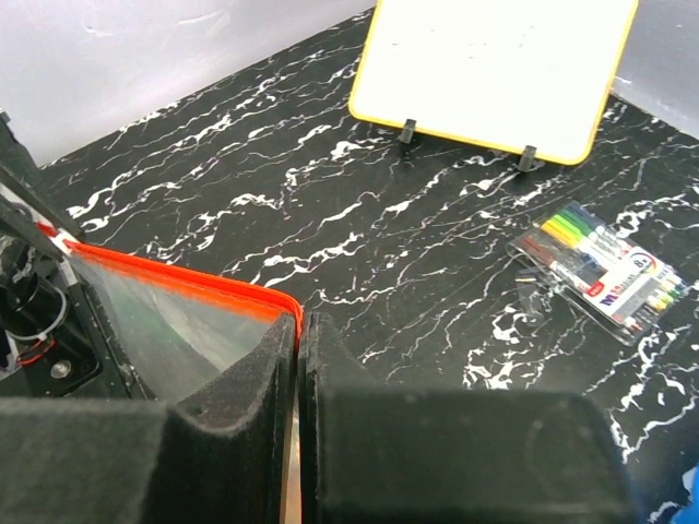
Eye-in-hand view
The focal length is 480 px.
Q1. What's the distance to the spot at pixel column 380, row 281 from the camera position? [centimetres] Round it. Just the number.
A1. 51

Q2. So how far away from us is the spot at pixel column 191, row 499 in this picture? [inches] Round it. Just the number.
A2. 2

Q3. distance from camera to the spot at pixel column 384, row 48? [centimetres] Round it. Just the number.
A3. 61

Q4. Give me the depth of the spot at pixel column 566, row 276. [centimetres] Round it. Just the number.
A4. 49

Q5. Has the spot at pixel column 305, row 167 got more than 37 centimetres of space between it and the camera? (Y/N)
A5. Y

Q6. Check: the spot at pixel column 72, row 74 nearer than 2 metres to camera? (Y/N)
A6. Y

